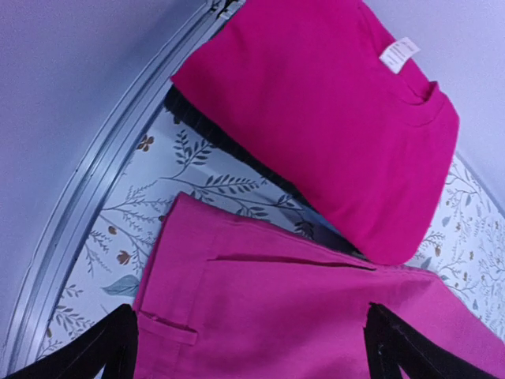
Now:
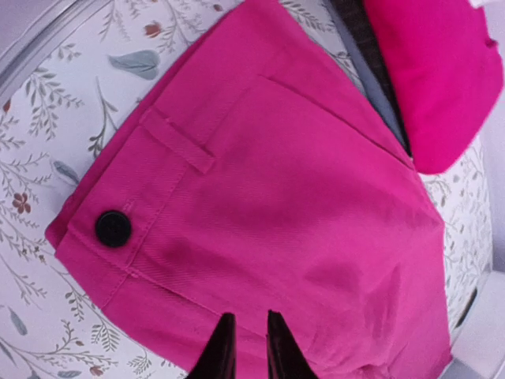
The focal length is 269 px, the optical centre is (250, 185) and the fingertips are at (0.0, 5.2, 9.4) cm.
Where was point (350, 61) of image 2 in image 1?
[293, 201]
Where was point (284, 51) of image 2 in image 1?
[220, 233]
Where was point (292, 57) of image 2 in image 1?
[228, 235]
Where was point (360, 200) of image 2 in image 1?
[328, 313]
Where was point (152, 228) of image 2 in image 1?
out of view
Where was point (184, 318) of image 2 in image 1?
out of view
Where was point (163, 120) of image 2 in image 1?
[151, 319]
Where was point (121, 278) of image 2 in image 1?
out of view
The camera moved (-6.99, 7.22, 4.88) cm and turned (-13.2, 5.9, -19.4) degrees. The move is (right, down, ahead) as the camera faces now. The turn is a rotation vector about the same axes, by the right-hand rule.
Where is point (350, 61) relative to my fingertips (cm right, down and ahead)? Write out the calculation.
In image 1: (293, 201)
Lens distortion: too large to triangulate
Depth by eye ≈ 20.6 cm
Right of the camera ≈ 8.7 cm
Down from the camera ≈ -10.8 cm
Offset = (right, down, depth) - fingertips = (8.7, -10.8, 20.6) - (0.0, 5.2, 9.4) = (8.7, -16.0, 11.2) cm
Would the fingertips close on that exact spot? no
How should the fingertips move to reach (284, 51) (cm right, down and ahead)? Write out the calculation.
In image 1: (220, 233)
Lens distortion: too large to triangulate
Depth by eye ≈ 16.9 cm
Right of the camera ≈ 2.4 cm
Down from the camera ≈ -9.2 cm
Offset = (right, down, depth) - fingertips = (2.4, -9.2, 16.9) - (0.0, 5.2, 9.4) = (2.4, -14.4, 7.5) cm
Would the fingertips close on that exact spot? no
